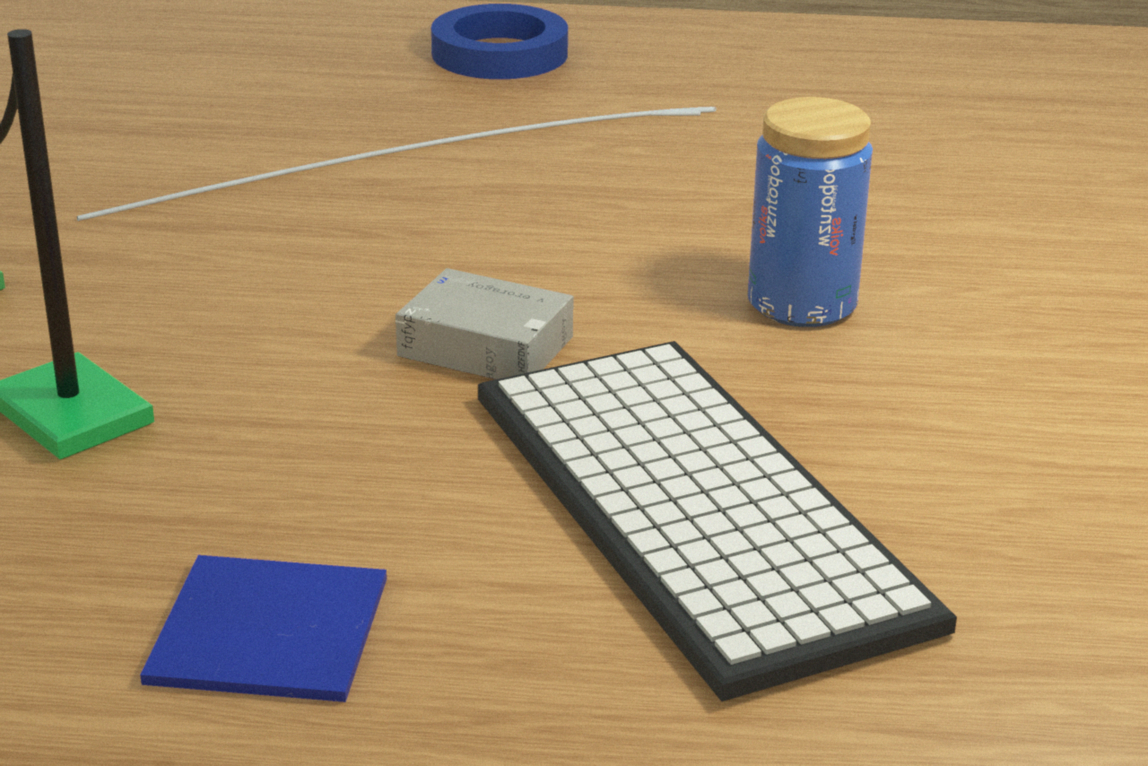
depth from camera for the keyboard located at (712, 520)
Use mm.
1026
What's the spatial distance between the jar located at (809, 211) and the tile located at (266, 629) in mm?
437
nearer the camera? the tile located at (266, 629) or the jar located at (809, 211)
tile
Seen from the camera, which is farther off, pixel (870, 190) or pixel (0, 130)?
pixel (870, 190)
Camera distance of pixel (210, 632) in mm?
957
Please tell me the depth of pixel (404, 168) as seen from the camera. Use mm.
1447
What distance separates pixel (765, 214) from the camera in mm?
1216
